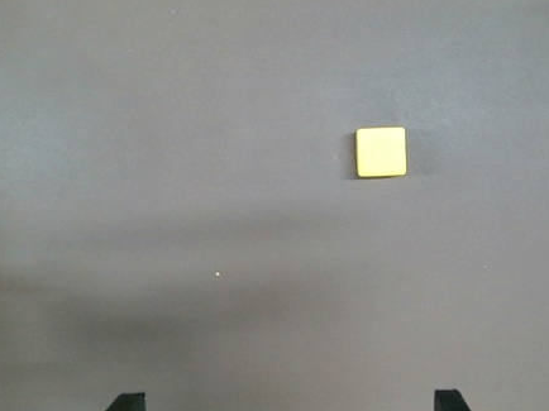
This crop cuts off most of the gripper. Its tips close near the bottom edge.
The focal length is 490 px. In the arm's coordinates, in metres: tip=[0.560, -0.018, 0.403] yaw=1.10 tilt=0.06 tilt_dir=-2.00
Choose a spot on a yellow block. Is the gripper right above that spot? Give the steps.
Yellow block: pixel (381, 153)
Where the gripper would land: (332, 232)
Offset right in the picture ≈ 0.053 m
Offset up in the picture ≈ 0.088 m
Picture right, in the arm's axes = (cos(yaw), sin(yaw)) = (cos(1.10), sin(1.10)) = (0.454, 0.891)
Picture up, in the arm's axes = (-sin(yaw), cos(yaw)) = (-0.891, 0.454)
Move = offset right × picture right + offset up × picture up = 0.053 × (0.454, 0.891) + 0.088 × (-0.891, 0.454) = (-0.054, 0.087) m
New position = tip + move = (0.560, -0.018) + (-0.054, 0.087) = (0.506, 0.069) m
Length of the move = √((-0.054)² + 0.087²) = 0.102 m
Lined up (within 0.02 m)? 0.102 ≥ 0.02, so no
